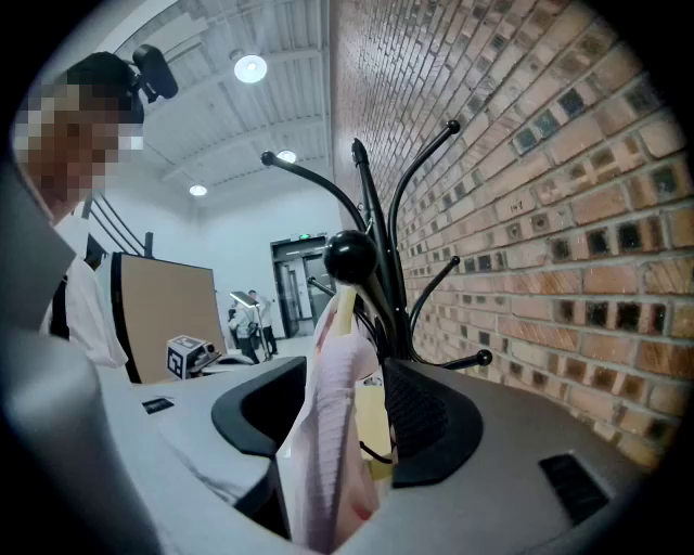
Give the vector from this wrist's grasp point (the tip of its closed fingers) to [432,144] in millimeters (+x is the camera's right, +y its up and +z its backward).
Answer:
(136, 252, -76)

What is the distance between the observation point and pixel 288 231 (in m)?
5.37

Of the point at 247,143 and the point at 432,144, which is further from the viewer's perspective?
the point at 247,143

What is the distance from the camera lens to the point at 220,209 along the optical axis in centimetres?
488.1

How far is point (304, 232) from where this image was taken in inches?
214.28

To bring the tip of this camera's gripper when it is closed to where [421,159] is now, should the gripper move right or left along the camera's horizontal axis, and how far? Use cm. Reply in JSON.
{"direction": "right", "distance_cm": 12.2}

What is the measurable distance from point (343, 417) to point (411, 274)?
0.99 meters

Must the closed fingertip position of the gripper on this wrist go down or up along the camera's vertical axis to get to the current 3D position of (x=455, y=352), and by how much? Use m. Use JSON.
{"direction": "down", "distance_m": 0.273}

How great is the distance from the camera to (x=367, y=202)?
25.4 centimetres

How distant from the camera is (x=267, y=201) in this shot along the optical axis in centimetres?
518.8

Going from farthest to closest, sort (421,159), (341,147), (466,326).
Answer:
(341,147) > (466,326) > (421,159)

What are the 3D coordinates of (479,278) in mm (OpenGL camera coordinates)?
(445, 6, -447)

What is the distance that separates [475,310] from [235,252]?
627.4 cm

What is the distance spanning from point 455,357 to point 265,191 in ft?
21.97

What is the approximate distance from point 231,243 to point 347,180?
4.72 meters

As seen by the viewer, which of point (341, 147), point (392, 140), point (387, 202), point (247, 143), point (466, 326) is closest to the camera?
point (466, 326)

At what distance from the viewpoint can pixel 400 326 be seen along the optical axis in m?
0.23

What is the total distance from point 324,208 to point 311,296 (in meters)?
3.17

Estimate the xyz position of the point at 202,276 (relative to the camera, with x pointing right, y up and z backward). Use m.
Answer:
(-1.277, 0.026, -1.191)

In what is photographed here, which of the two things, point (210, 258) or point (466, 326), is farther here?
point (210, 258)

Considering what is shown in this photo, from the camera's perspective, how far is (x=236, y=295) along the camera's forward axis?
8.248 feet

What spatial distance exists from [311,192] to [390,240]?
20.151 feet

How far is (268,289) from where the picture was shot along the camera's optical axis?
17.207 feet

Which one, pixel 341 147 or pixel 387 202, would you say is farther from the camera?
pixel 341 147

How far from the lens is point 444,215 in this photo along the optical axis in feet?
1.84

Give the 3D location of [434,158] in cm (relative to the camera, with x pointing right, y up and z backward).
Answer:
(35.5, 48.1, -51.2)

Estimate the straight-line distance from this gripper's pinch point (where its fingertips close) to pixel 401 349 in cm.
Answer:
13.2
